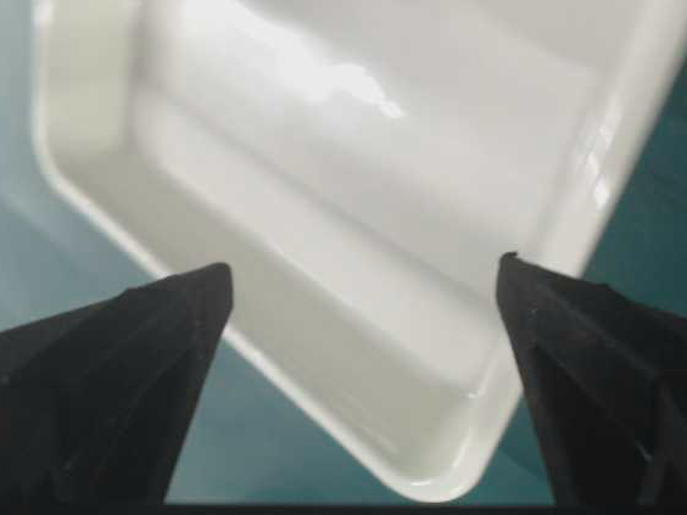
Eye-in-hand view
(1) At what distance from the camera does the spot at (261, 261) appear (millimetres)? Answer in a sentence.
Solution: The range from the camera to the spot at (261, 261) is 368 mm.
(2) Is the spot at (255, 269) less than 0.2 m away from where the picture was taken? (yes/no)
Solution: No
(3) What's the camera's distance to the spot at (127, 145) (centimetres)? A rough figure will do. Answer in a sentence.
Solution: From the lens, the spot at (127, 145) is about 42 cm away.
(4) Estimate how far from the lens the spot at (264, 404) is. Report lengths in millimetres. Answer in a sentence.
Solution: Looking through the camera, the spot at (264, 404) is about 404 mm away.
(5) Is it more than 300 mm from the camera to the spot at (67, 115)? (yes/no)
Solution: Yes
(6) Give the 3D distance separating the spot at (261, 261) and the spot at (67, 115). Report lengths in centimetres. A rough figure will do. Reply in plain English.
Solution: Straight-line distance, the spot at (261, 261) to the spot at (67, 115): 13 cm.
